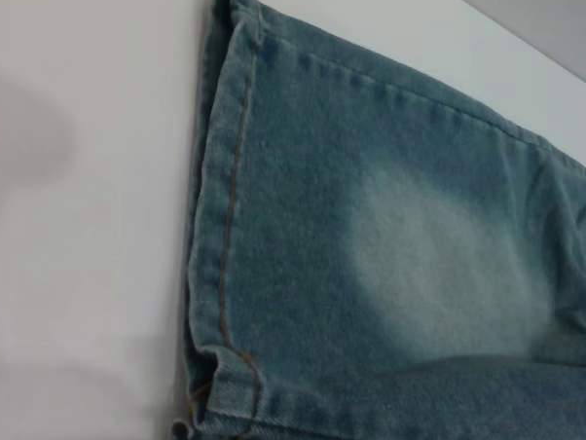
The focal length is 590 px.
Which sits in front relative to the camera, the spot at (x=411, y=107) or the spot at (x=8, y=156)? the spot at (x=8, y=156)
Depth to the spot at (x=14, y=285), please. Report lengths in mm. 173 millimeters
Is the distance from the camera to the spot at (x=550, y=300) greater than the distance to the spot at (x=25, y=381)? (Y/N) Y
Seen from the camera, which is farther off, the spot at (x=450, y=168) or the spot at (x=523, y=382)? the spot at (x=450, y=168)
